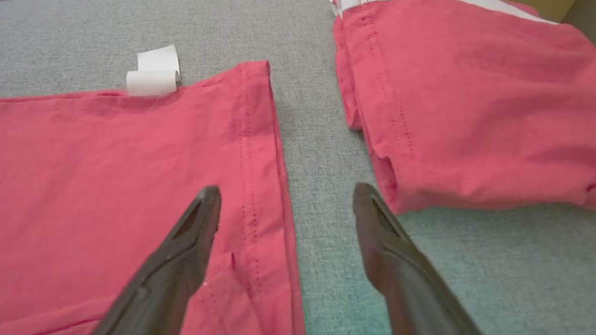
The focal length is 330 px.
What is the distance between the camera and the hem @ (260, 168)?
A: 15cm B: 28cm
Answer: A
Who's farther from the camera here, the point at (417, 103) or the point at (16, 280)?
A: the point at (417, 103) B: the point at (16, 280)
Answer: A
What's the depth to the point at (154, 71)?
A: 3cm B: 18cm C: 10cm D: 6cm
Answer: B
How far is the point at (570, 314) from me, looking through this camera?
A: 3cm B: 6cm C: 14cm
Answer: C
